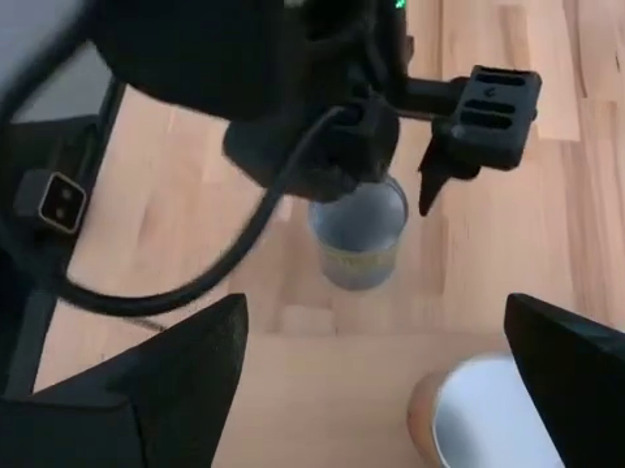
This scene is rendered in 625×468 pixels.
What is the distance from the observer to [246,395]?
30.6 cm

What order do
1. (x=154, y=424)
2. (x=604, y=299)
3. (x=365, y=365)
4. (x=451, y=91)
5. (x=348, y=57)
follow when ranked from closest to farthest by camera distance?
(x=154, y=424)
(x=348, y=57)
(x=451, y=91)
(x=365, y=365)
(x=604, y=299)

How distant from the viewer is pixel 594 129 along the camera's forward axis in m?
0.402

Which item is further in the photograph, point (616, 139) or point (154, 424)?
point (616, 139)

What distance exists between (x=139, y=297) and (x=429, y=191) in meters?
0.266

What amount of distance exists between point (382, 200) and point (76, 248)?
29.4 centimetres

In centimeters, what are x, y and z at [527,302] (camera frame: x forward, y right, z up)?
(9.5, 5.1, -1.6)

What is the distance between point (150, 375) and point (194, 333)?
16 millimetres

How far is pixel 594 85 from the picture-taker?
421 mm

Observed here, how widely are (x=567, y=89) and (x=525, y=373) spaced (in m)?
0.435

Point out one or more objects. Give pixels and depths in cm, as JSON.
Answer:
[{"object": "white-topped can", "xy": [491, 416], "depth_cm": 19.7}]

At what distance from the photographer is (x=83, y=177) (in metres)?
0.421

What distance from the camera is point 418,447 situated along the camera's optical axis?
0.266 meters

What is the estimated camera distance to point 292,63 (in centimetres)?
11.8

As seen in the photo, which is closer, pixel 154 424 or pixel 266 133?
pixel 154 424

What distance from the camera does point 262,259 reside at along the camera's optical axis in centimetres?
38.5

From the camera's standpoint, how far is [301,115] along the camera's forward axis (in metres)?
0.177

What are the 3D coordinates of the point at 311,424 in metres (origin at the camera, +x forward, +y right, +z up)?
(0.296, 0.000, -0.134)
